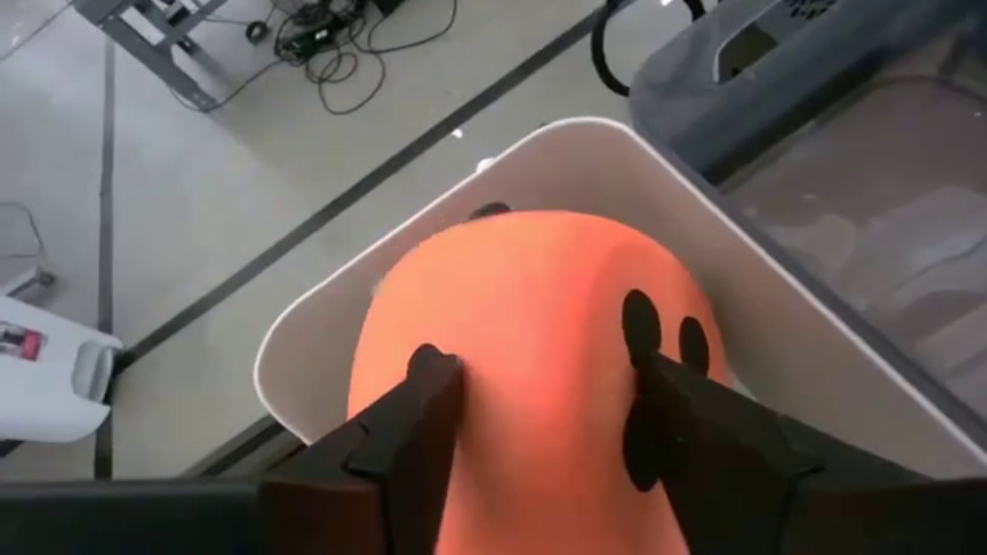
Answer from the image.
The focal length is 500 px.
How much reach is still needed along the approach axis to get level with the white bin @ (309,333)? A rough figure will do.
4 cm.

Tell me if the tool tip is pointed at the white bin @ (309,333) with no more than 4 cm of miss.
No.

What is the distance between the camera and the orange die @ (525,355)? A rough figure will do.
10 cm.

